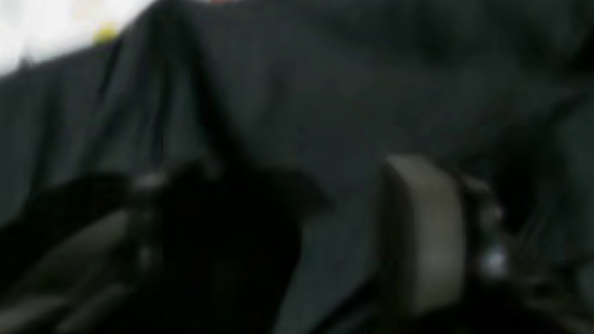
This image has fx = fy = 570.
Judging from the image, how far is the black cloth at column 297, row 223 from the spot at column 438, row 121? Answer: 5.9 cm
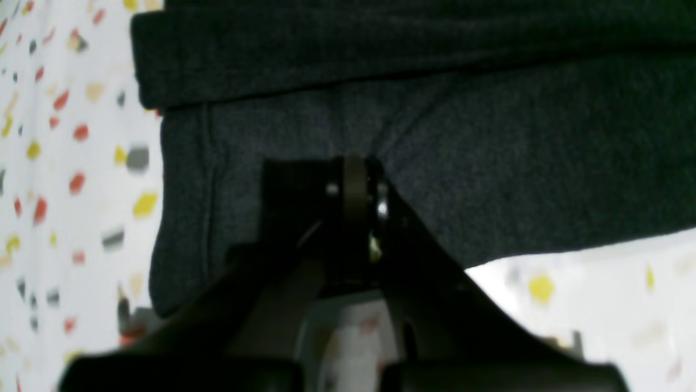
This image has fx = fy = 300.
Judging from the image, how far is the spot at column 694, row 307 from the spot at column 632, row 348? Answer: 2.4 cm
